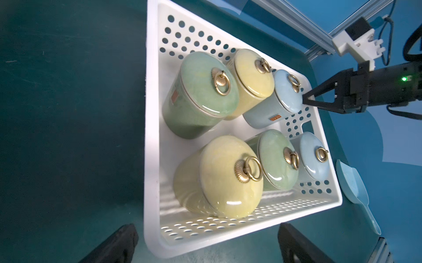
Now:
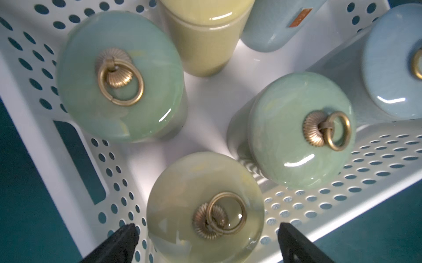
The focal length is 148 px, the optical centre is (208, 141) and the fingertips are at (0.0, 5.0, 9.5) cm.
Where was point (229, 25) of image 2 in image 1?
[255, 97]
